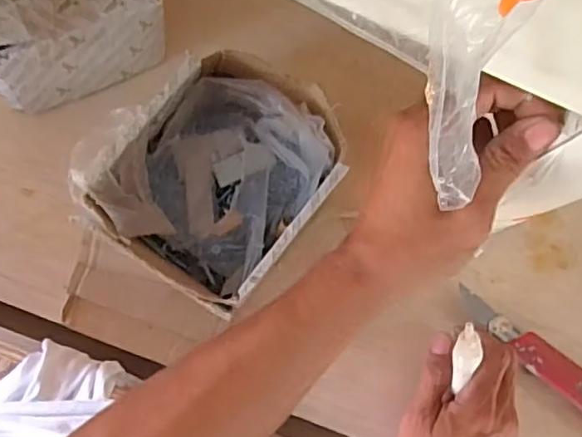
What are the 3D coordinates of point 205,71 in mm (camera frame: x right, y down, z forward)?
(-59, -101, 437)

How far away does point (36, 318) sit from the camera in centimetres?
45.6

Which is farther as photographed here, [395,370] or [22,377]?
[395,370]

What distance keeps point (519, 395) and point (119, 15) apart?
1.362 feet

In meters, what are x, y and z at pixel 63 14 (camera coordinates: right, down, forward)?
(-0.145, -0.131, 0.410)

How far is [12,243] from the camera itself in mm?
459

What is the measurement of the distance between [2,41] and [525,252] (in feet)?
1.382

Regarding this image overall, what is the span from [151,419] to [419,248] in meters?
0.151

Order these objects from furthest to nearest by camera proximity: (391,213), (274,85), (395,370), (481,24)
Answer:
1. (395,370)
2. (274,85)
3. (391,213)
4. (481,24)

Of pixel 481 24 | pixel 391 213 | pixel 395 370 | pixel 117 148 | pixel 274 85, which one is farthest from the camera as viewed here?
pixel 395 370

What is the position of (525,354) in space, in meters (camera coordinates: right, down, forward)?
(0.184, 0.106, 0.485)

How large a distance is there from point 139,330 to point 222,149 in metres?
0.147

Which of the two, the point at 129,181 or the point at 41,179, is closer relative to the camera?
the point at 129,181

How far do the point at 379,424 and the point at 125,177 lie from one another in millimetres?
266

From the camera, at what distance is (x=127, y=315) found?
46.4 cm

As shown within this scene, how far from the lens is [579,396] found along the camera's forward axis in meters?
0.484

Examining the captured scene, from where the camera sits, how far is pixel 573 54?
251 millimetres

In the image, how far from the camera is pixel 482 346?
441 mm

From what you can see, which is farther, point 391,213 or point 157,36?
point 157,36

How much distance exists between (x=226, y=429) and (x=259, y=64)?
25.2 centimetres

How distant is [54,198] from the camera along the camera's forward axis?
474mm

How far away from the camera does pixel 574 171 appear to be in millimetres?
331

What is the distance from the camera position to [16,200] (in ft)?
1.537
